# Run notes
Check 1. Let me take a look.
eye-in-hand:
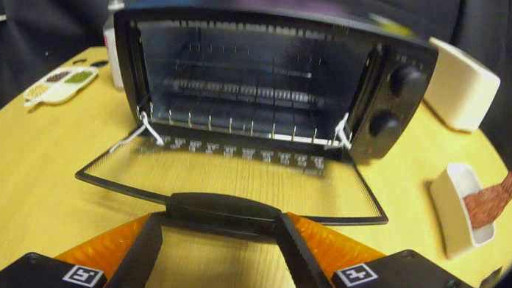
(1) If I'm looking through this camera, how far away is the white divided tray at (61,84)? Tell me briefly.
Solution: Roughly 351 mm from the viewpoint.
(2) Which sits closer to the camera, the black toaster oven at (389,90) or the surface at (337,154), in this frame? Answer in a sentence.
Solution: Pretty sure it's the black toaster oven at (389,90).
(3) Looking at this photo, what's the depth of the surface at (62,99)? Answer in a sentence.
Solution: That's 325 mm.
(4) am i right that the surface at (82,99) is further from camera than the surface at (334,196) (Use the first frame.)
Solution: Yes.
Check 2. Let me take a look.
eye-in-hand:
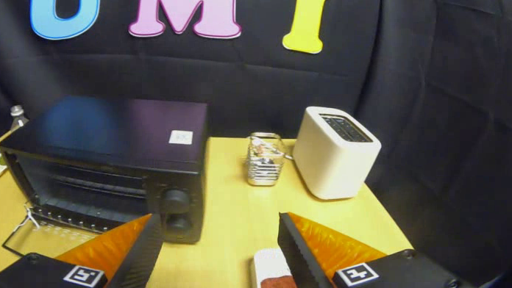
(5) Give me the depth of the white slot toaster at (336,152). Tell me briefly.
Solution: Close to 441 mm.
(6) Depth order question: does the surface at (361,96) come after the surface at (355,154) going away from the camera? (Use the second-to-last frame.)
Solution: No.
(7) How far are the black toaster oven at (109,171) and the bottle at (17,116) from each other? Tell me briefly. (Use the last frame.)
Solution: Roughly 332 mm.
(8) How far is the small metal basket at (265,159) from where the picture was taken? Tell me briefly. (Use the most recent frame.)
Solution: 518 mm, roughly.
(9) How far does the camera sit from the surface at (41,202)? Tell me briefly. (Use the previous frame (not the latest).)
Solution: About 182 mm.
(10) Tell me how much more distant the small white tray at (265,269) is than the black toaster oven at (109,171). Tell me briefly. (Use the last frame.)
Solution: 55 mm.
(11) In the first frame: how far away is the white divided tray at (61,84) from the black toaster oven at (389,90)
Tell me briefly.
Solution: ~545 mm
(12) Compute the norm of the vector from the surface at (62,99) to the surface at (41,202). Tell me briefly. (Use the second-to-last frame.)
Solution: Estimated: 249 mm.
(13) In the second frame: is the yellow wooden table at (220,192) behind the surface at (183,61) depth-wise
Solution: No.
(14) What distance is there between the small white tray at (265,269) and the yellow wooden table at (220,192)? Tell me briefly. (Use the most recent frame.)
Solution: Somewhere around 227 mm.
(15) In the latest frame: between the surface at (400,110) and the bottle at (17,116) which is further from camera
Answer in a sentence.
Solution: That's the surface at (400,110).
